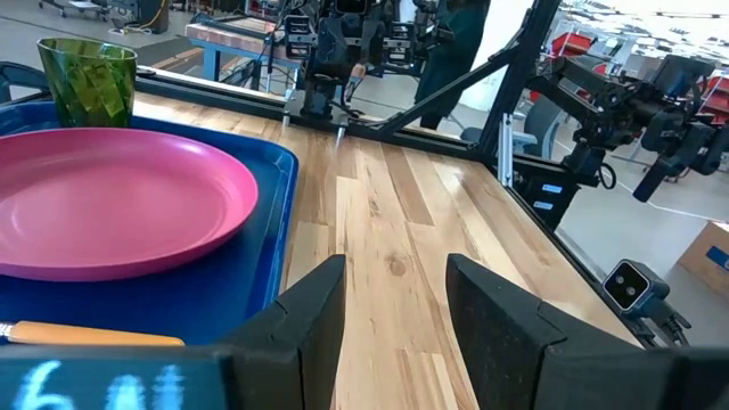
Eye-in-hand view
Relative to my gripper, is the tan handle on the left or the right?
Left, that's it.
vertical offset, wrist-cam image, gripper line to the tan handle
Move 9.0 cm down.
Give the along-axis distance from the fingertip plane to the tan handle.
Roughly 8.5 cm.
